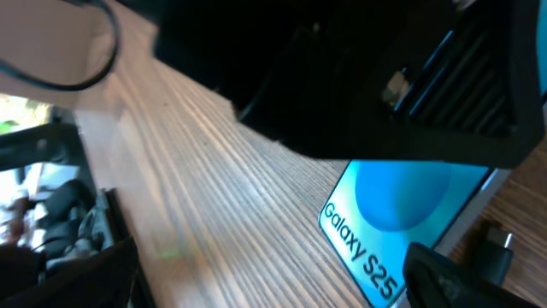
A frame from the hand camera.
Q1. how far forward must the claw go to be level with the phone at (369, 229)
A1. 3.0 centimeters

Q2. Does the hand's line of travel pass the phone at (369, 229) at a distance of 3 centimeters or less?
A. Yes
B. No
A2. B

